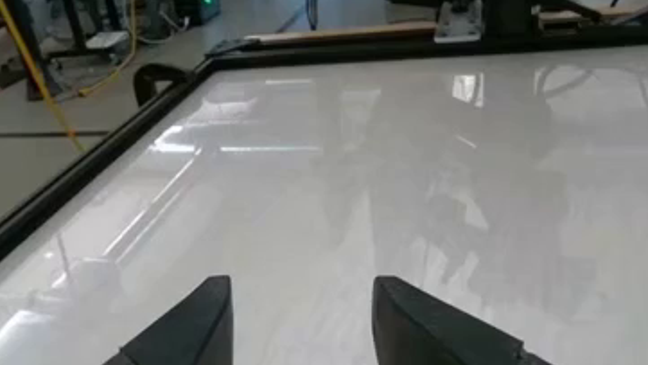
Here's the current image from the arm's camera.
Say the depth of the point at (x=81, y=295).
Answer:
374 millimetres
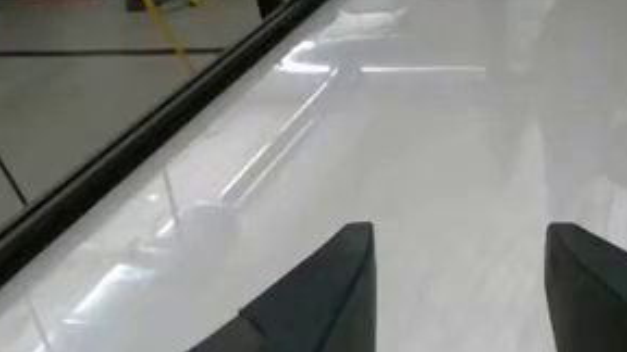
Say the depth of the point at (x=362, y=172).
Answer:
434 millimetres
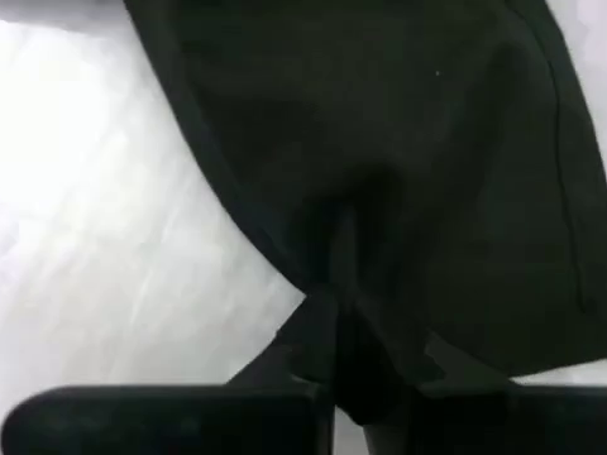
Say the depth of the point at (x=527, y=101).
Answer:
145 millimetres
